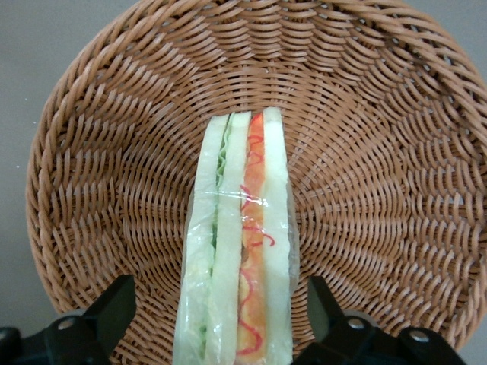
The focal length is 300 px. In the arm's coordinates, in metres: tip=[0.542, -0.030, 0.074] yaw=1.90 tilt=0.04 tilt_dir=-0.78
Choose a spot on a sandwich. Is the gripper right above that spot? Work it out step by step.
Sandwich: pixel (240, 258)
Where the gripper would land: (223, 280)
Error right in the picture ≈ 0.011 m
Error up in the picture ≈ 0.025 m
Picture right, in the arm's axes = (cos(yaw), sin(yaw)) = (cos(1.90), sin(1.90)) = (-0.323, 0.946)
Picture up, in the arm's axes = (-sin(yaw), cos(yaw)) = (-0.946, -0.323)
Move = error right × picture right + error up × picture up = 0.011 × (-0.323, 0.946) + 0.025 × (-0.946, -0.323) = (-0.027, 0.002) m
Goal = tip + move = (0.542, -0.030) + (-0.027, 0.002) = (0.515, -0.028) m
Length of the move = √((-0.027)² + 0.002²) = 0.027 m
Lined up (within 0.02 m)? 0.027 ≥ 0.02, so no
